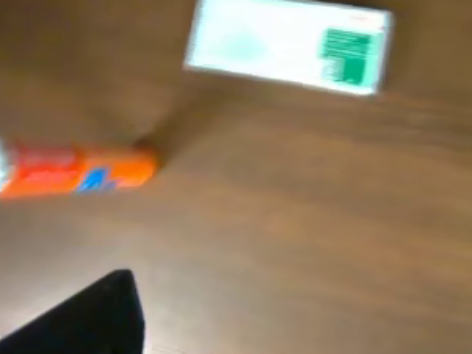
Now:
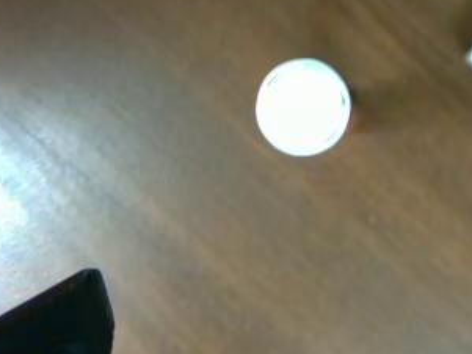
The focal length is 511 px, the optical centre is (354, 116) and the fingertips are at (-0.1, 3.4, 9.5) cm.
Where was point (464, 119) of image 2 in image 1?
[231, 112]
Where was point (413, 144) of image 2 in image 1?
[202, 155]
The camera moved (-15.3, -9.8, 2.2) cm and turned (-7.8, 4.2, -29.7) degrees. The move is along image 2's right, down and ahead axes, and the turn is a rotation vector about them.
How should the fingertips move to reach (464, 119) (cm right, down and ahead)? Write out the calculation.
Same point in image 1: (231, 112)
Lens distortion: small
Without the rotation = (231, 112) rotated by (7.8, -4.2, 29.7) degrees = (227, -29)
Shift in x = 227 - 464 = -237 px
Pixels from centre = 227 - 354 = -127 px
Depth = (focal length * move right - pixels from centre * move ahead) / shift = (511 * (-15.3) - (-127) * 2.2) / (-237) = (-7818.3 - (-279.4)) / (-237) = -7538.9 / (-237) = 31.8 cm
Right of the camera = (x - centre x) * depth / focal length = (464 - 354) * 31.8 / 511 = 6.8 cm
Down from the camera = (y - centre y) * depth / focal length = (119 - 116) * 31.8 / 511 = 0.2 cm
From the fingertips = (right, down, depth) - fingertips = (6.8, 0.2, 31.8) - (-0.1, 3.4, 9.5) = (6.9, -3.2, 22.3) cm
Between the fingers? no
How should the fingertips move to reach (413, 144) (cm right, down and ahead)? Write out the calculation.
Same point in image 1: (202, 155)
Lens distortion: small
Without the rotation = (202, 155) rotated by (7.8, -4.2, 29.7) degrees = (179, -5)
Shift in x = 179 - 413 = -234 px
Pixels from centre = 179 - 354 = -175 px
Depth = (focal length * move right - pixels from centre * move ahead) / shift = (511 * (-15.3) - (-175) * 2.2) / (-234) = (-7818.3 - (-385)) / (-234) = -7433.3 / (-234) = 31.8 cm
Right of the camera = (x - centre x) * depth / focal length = (413 - 354) * 31.8 / 511 = 3.7 cm
Down from the camera = (y - centre y) * depth / focal length = (144 - 116) * 31.8 / 511 = 1.7 cm
From the fingertips = (right, down, depth) - fingertips = (3.7, 1.7, 31.8) - (-0.1, 3.4, 9.5) = (3.8, -1.7, 22.3) cm
Between the fingers? no
